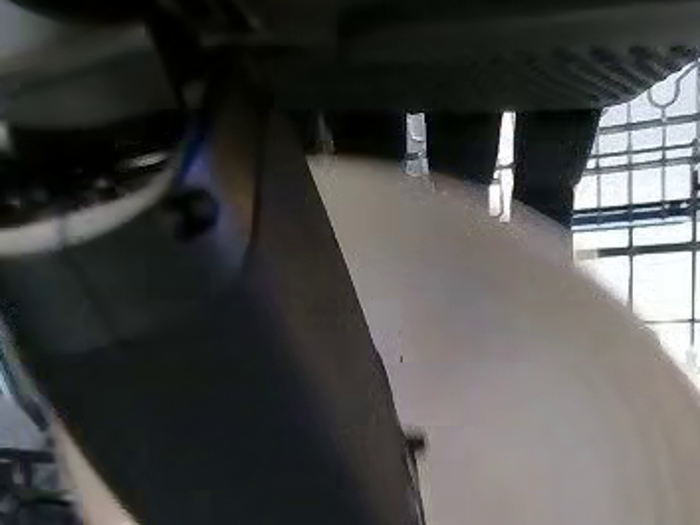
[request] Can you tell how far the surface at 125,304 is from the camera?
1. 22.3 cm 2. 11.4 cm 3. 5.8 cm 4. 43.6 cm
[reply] 3. 5.8 cm
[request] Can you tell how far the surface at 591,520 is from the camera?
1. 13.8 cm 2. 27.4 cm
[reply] 1. 13.8 cm
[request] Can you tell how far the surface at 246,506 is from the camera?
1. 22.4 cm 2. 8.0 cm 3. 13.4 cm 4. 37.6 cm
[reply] 2. 8.0 cm
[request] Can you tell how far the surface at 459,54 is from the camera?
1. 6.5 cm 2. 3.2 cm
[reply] 1. 6.5 cm
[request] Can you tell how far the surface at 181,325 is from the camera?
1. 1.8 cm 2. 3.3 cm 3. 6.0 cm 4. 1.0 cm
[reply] 3. 6.0 cm
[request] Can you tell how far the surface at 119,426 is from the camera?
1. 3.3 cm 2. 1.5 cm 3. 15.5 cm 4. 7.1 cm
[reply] 4. 7.1 cm
